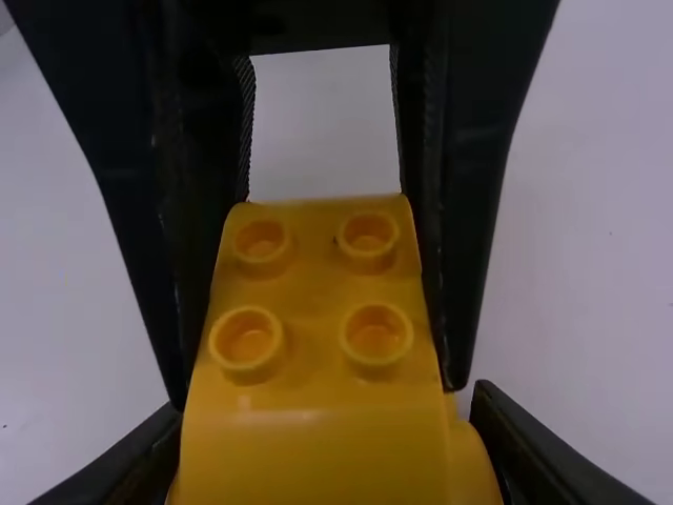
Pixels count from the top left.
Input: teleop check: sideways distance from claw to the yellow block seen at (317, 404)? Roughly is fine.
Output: 3 millimetres to the left
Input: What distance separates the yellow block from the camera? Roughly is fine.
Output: 54 millimetres
